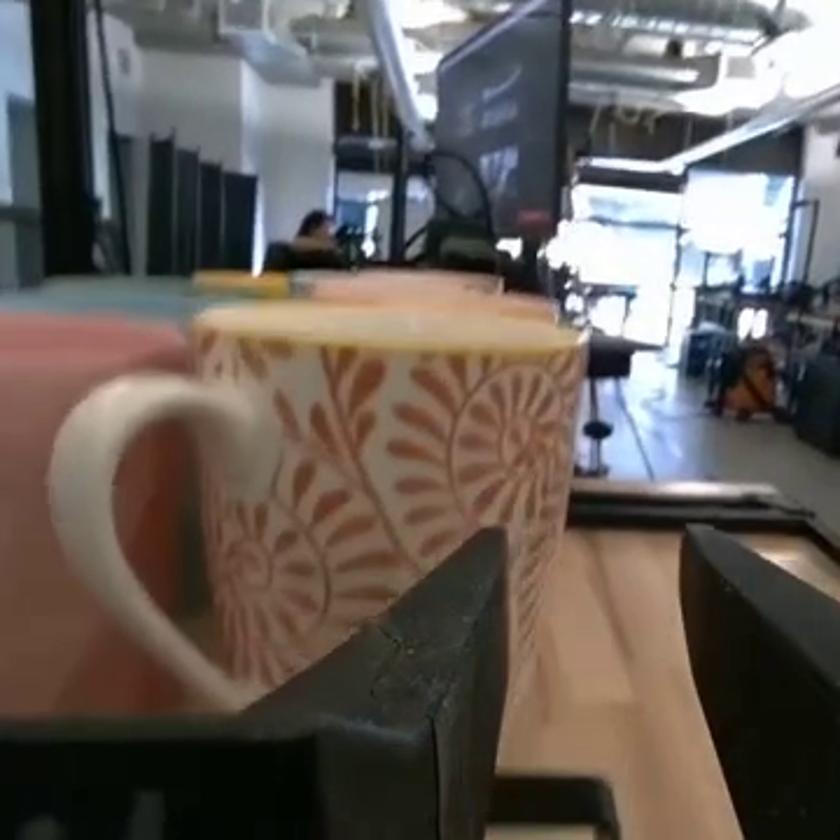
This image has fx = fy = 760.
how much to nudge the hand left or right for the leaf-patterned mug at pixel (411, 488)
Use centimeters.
Centering the tool tip on the leaf-patterned mug at pixel (411, 488) calls for a sideways translation of 3.1 cm left.
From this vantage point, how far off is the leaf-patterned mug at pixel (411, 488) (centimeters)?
In camera coordinates, the leaf-patterned mug at pixel (411, 488) has a depth of 13.4 cm.
